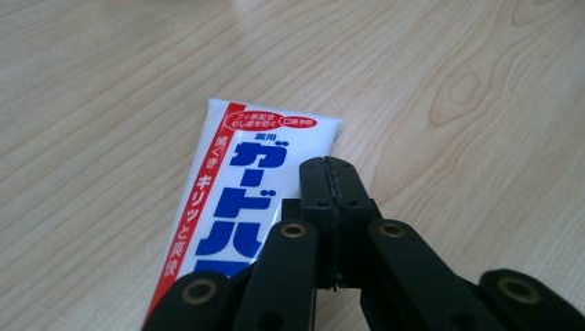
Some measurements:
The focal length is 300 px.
Query: Distance of the spot at pixel x=197, y=151 from the lens?
Options: 8 inches | 5 inches | 22 inches | 14 inches
Result: 5 inches
Query: Tell me if the spot at pixel x=93, y=247 is beyond 2 inches from the camera.
Options: No | Yes
Result: Yes
Query: Depth reading at the spot at pixel x=31, y=141?
Options: 21 inches | 5 inches | 11 inches | 3 inches
Result: 5 inches
Query: Looking at this photo, what's the depth of the spot at pixel x=505, y=146?
Options: 3 inches | 6 inches | 11 inches | 22 inches
Result: 6 inches
Query: Give me the depth of the spot at pixel x=37, y=62.
Options: 12 inches | 6 inches
Result: 6 inches
